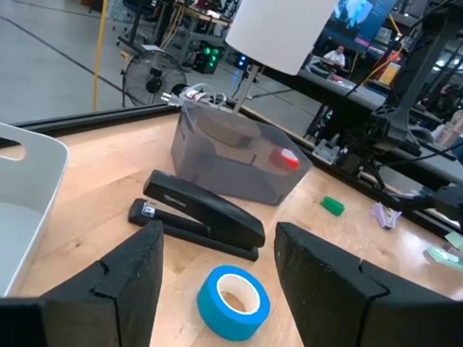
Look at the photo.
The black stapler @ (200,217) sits 22.9 centimeters from the gripper's fingertips.
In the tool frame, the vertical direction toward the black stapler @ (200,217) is down.
